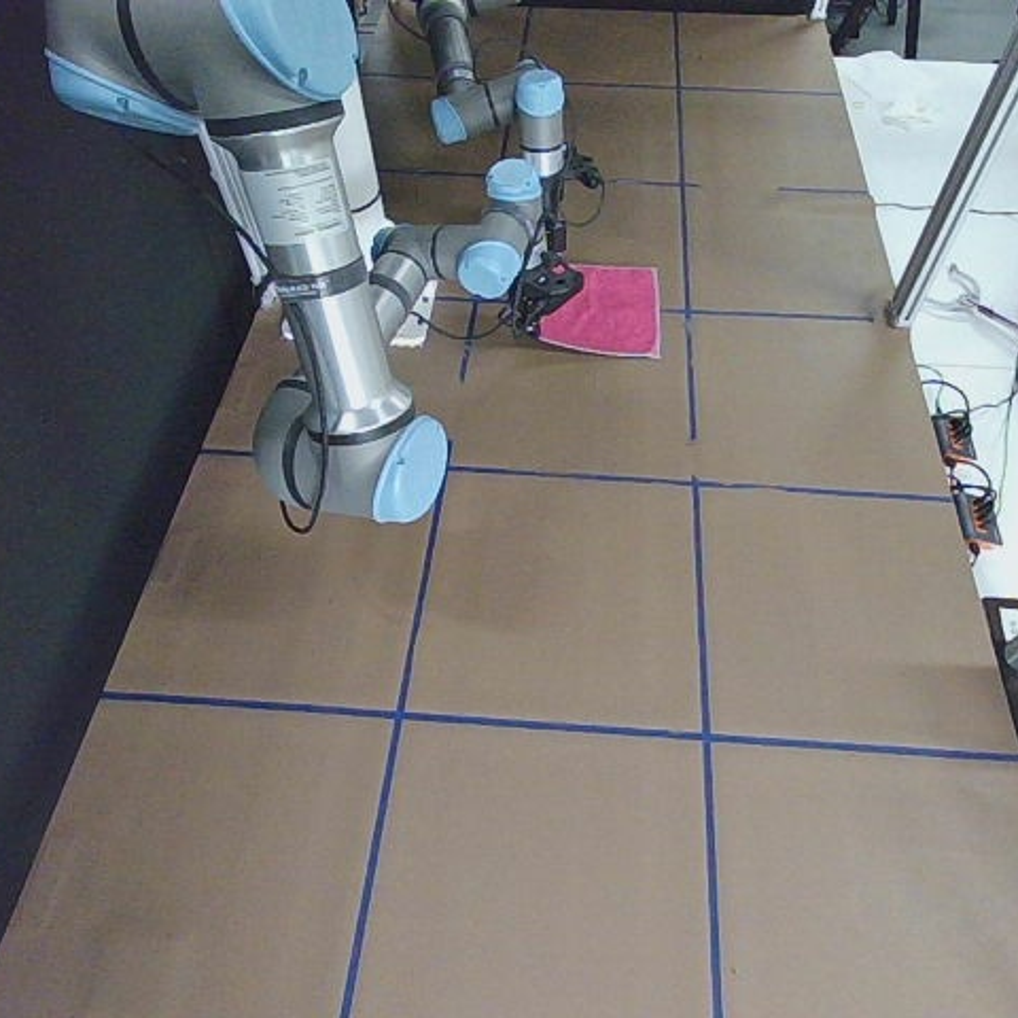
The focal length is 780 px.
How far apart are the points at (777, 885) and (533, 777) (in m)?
0.309
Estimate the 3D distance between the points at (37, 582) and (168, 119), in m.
0.660
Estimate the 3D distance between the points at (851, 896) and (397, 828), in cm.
53.4
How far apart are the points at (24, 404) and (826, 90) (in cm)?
187.1
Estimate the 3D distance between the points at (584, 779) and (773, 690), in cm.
27.8
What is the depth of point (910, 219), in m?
1.776
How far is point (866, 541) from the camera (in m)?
1.177
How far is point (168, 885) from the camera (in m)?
0.909
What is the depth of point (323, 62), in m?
0.612
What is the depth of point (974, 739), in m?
1.001
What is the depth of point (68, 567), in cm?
108.9
